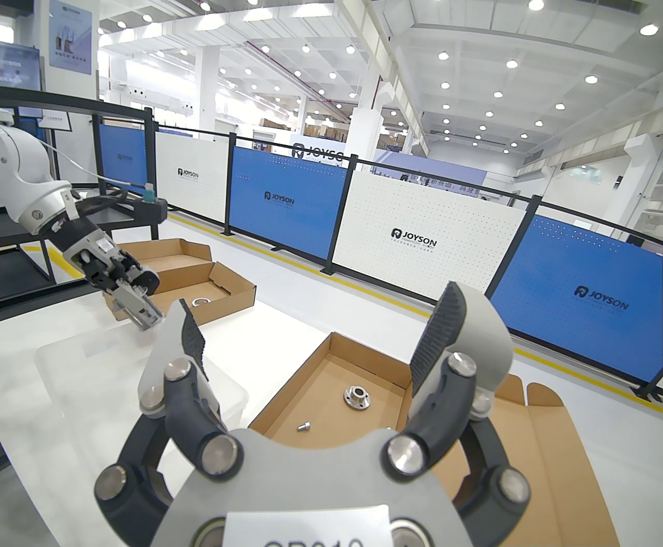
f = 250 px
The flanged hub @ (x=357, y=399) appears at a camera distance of 0.47 m.
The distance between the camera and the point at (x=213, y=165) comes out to 1.95 m.
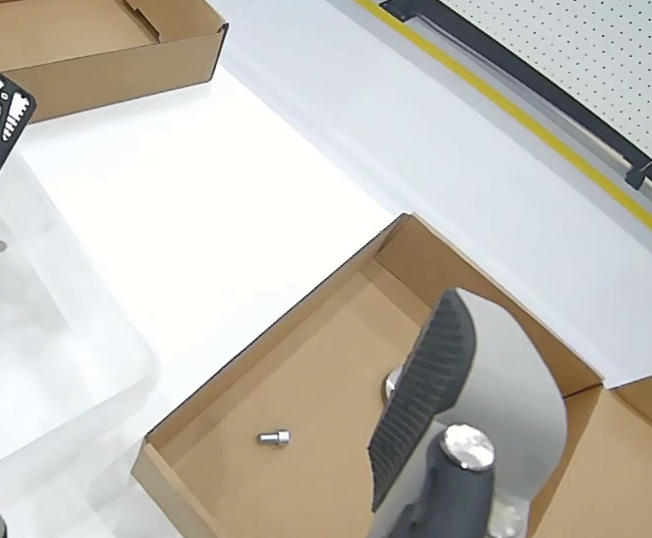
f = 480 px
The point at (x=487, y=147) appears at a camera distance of 1.59 m.
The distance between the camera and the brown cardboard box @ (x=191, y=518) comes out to 0.26 m.
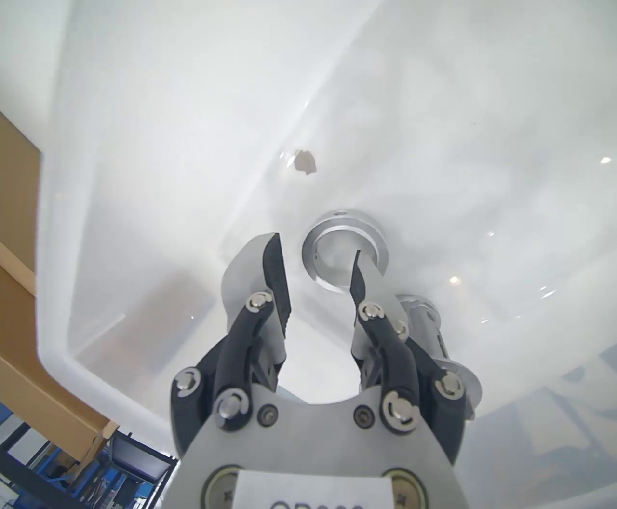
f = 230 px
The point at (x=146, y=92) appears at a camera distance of 0.11 m.
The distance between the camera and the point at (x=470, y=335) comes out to 0.14 m.
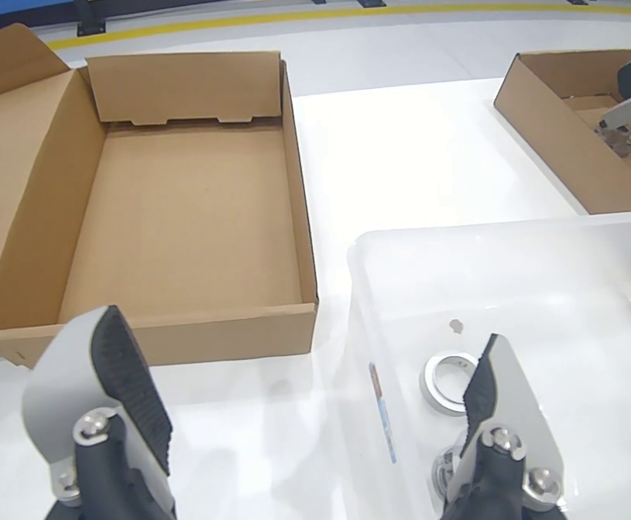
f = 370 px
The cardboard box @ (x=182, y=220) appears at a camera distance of 0.35 m.
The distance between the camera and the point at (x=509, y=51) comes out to 1.67 m.
